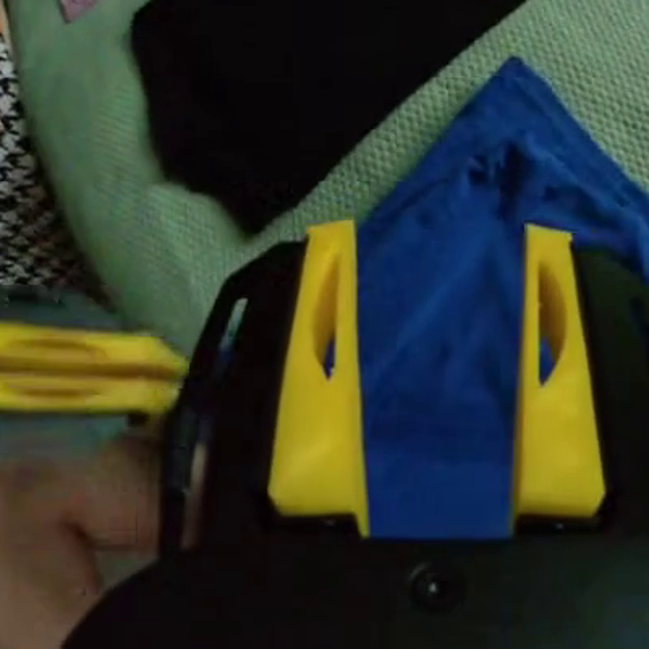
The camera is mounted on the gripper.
Estimate, in the real 3D scene, the distance from the surface at <89, 127> to the surface at <428, 463>.
Estimated: 42.8 cm.
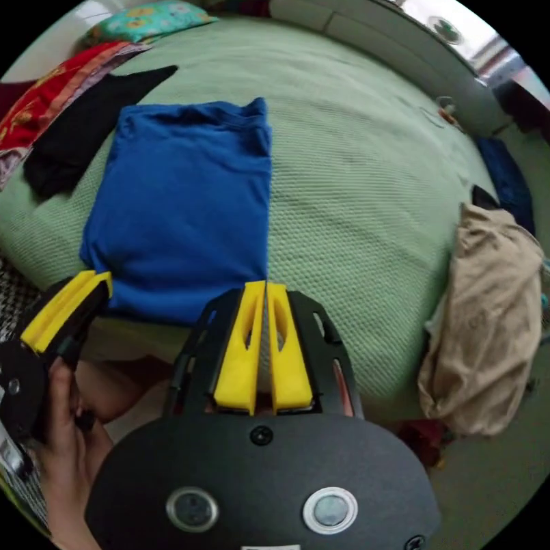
Estimate, in the real 3D scene, the distance from the surface at <260, 155> to the surface at <299, 188>.
Estimated: 6.9 cm.
